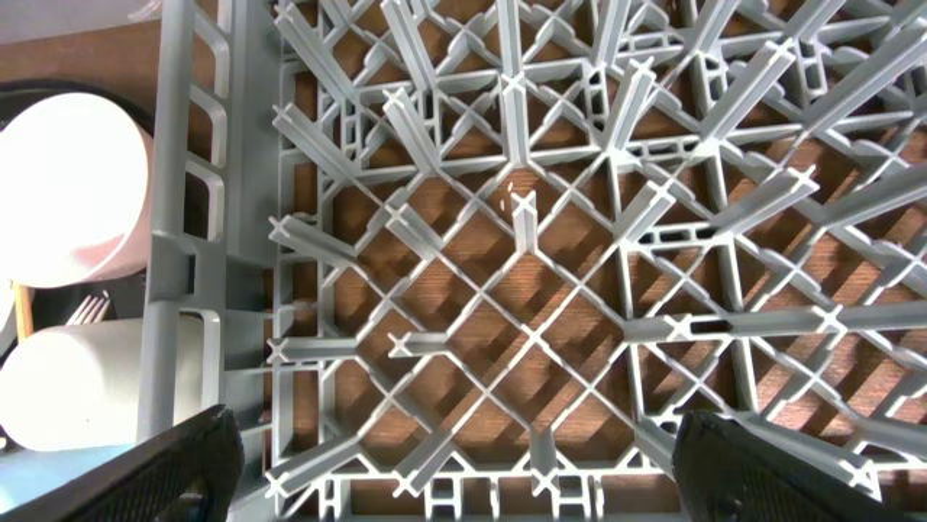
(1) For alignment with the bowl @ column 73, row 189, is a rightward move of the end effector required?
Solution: no
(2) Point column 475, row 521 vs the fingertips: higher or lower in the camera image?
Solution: lower
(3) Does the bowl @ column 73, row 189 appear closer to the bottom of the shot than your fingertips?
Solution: no
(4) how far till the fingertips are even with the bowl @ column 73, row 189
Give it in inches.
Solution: 9.4 inches
